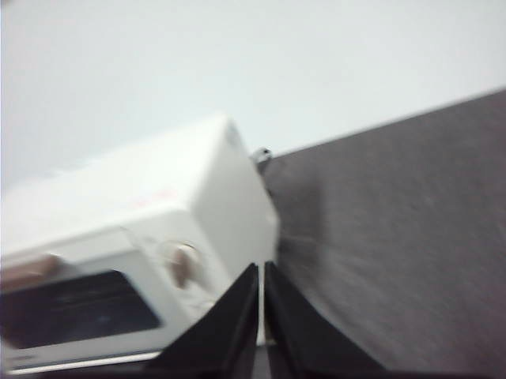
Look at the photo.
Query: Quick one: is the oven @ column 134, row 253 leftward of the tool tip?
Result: Yes.
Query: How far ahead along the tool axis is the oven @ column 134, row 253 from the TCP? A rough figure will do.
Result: Approximately 17 cm.
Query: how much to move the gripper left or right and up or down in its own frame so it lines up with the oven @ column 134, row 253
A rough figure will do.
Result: Left: 11 cm, down: 10 cm.
